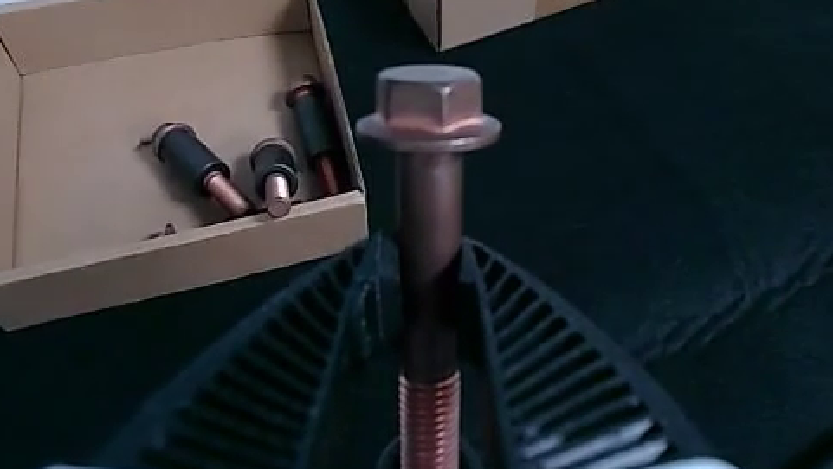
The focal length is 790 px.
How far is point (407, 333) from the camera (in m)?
0.125
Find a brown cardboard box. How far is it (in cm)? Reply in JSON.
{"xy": [77, 75], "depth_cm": 35.8}
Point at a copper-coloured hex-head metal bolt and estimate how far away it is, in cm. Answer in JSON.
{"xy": [196, 167], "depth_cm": 32.7}
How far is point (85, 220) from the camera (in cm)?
32.0
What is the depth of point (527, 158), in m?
0.366
